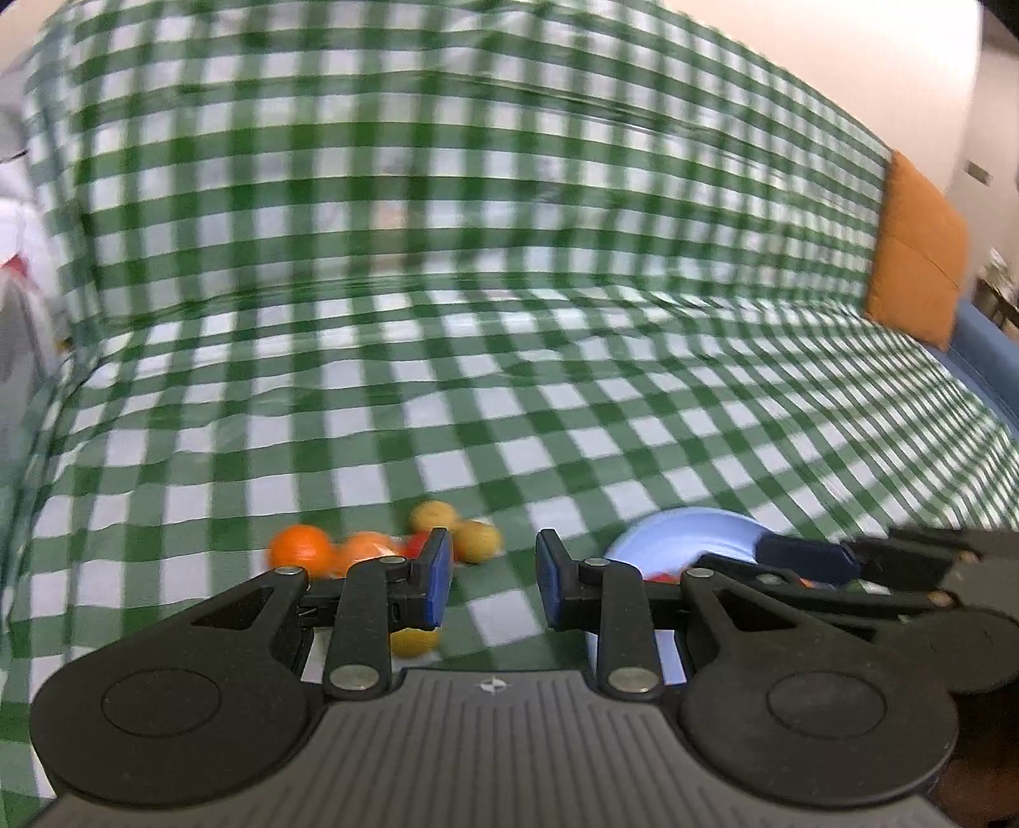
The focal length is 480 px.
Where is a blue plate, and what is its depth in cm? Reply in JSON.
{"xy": [667, 541], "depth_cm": 29.9}
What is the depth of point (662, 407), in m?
0.426
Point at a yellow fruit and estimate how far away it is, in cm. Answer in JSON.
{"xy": [476, 541], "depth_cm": 27.6}
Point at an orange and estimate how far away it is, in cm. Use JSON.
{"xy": [302, 544], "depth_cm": 23.5}
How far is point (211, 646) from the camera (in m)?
0.059
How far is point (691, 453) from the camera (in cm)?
38.7
